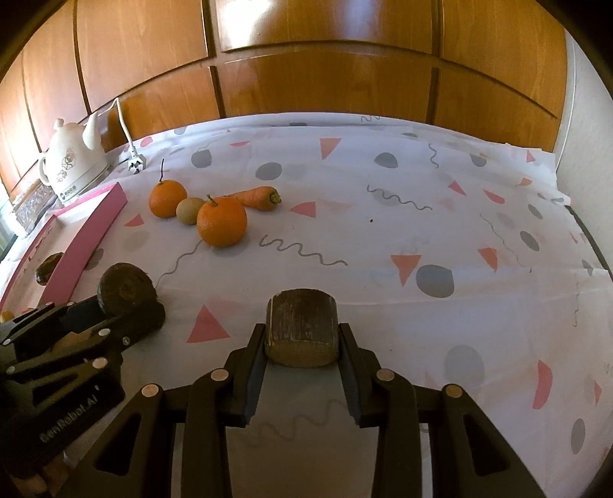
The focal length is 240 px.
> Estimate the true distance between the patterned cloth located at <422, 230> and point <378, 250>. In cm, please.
5.0 cm
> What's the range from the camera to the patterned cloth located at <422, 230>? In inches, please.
6.9 in
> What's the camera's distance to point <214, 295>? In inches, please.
5.6 in
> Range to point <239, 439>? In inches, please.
3.4 in
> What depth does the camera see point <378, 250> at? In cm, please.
16.3 cm
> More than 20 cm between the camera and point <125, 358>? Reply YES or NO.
NO
